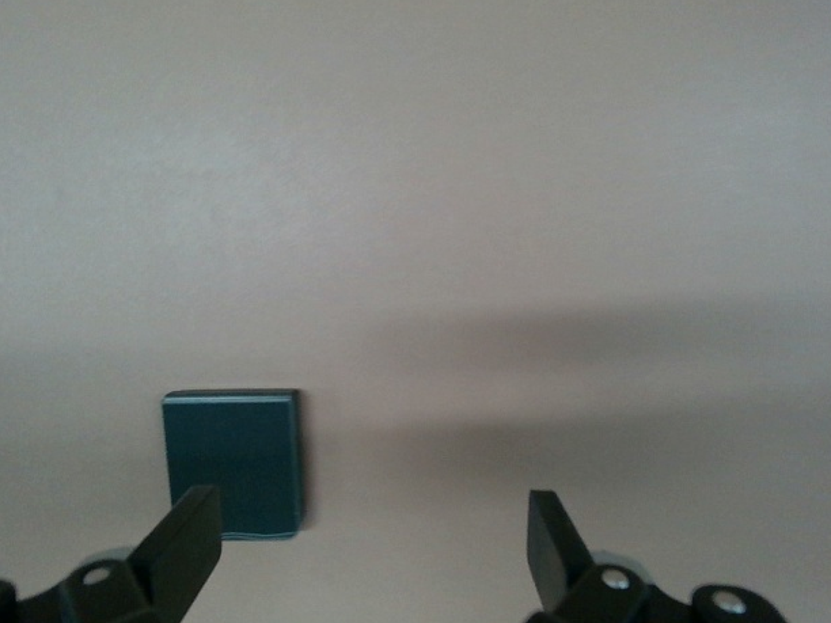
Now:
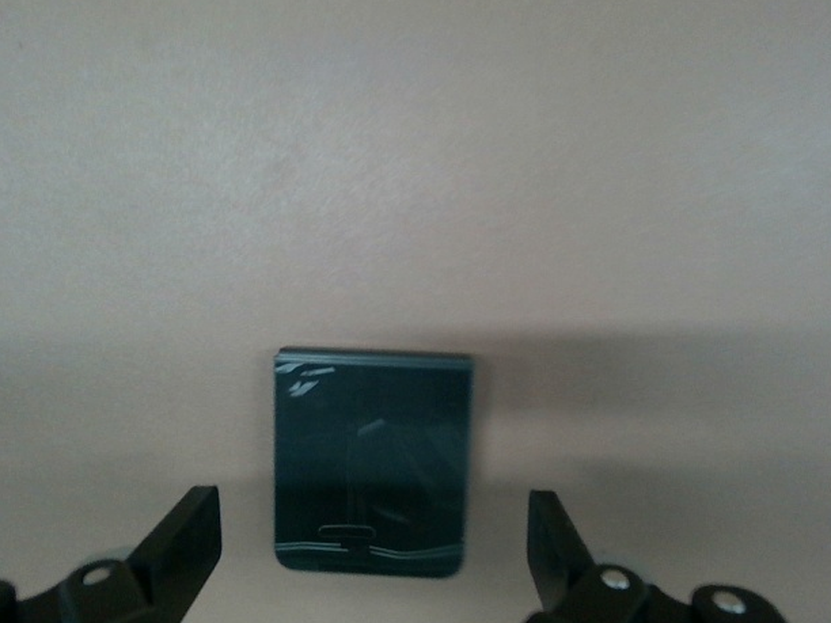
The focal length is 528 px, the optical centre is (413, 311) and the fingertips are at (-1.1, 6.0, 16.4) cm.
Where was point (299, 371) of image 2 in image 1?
[180, 410]
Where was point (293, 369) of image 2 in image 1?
[177, 408]
